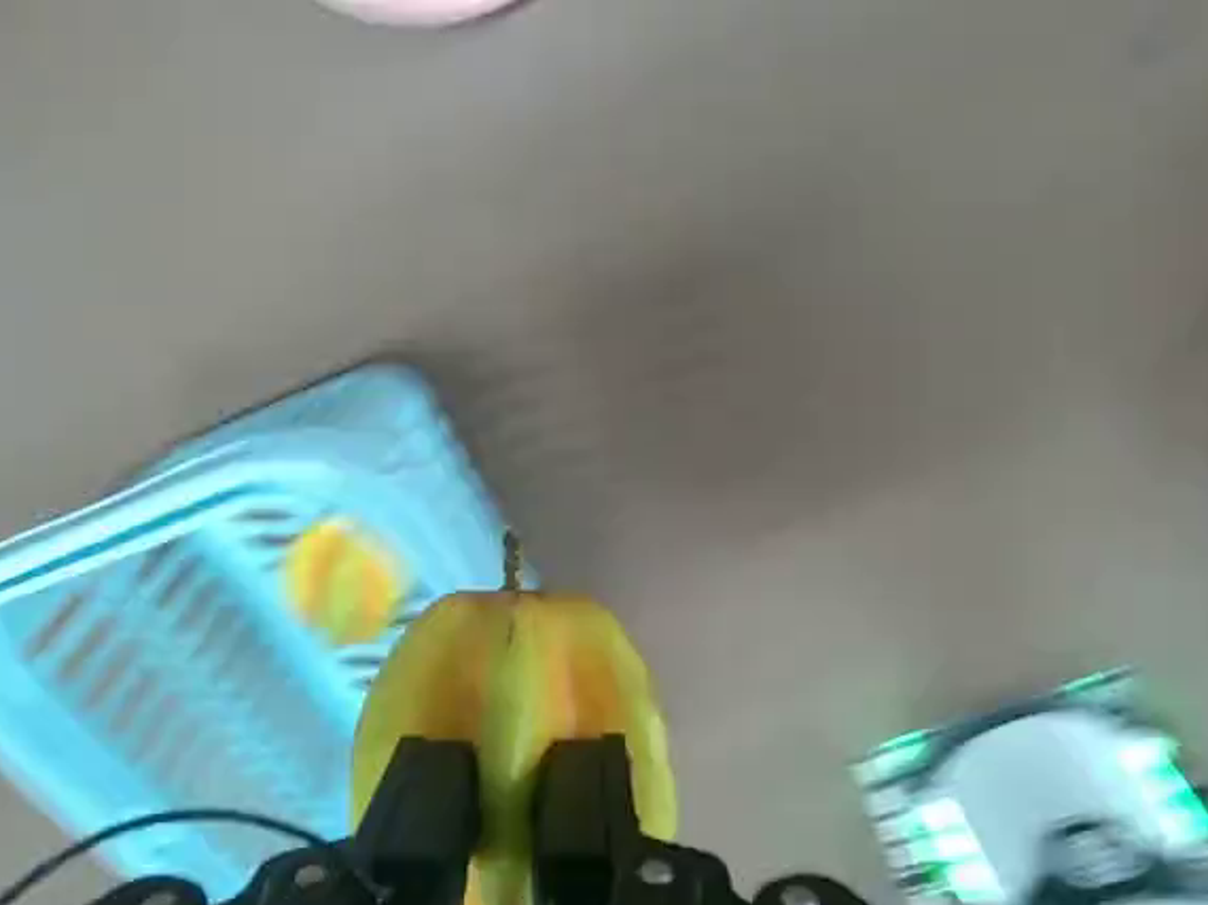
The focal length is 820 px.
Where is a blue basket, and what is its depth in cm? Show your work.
Position in the image: (117, 655)
Endpoints: (10, 776), (494, 513)
Size in the image = √((494 - 10)² + (776 - 513)²) = 551 px
True size ≈ 27.7 cm
Depth = focal length × true size / size in the image = 820 × 27.7 / 551 = 41.2 cm
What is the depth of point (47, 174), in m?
0.40
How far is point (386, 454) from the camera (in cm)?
38.5
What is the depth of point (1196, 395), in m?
0.47
